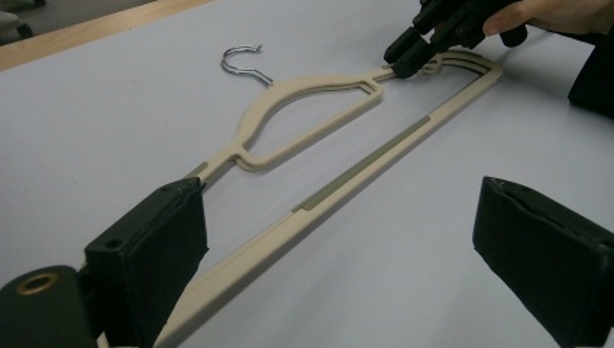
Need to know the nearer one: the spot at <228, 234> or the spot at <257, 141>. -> the spot at <228, 234>
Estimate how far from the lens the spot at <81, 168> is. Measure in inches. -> about 9.0 inches
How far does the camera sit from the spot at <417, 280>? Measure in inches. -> about 7.5 inches
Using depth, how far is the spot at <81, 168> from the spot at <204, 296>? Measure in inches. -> about 5.5 inches
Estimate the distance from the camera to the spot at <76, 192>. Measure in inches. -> about 8.5 inches
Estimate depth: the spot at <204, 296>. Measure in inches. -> about 6.9 inches
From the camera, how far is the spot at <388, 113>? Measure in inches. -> about 11.4 inches
